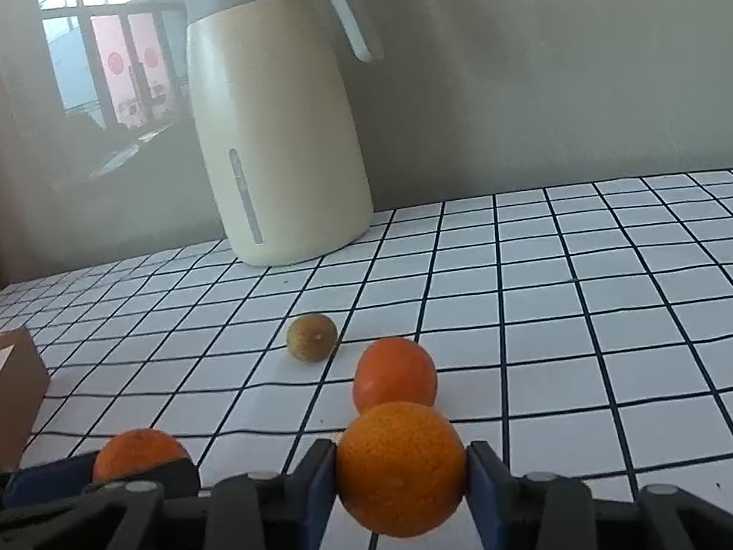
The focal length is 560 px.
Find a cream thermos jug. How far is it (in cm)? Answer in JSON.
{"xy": [274, 113], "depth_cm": 39.2}
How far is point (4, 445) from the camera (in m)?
0.253
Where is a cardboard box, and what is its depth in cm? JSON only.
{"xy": [5, 404], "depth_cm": 27.0}
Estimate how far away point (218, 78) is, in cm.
38.4
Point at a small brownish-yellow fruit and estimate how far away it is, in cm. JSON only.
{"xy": [311, 338], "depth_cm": 29.4}
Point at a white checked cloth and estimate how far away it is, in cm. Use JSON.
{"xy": [713, 336], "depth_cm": 24.5}
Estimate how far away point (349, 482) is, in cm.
12.6
